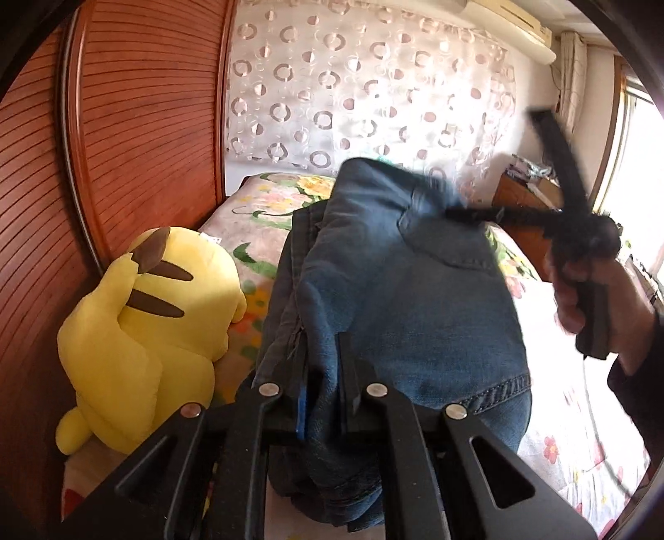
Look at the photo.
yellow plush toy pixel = (x=154, y=332)
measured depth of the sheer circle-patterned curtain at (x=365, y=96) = 1404 millimetres
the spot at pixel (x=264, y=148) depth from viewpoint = 1657 millimetres
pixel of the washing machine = not in view
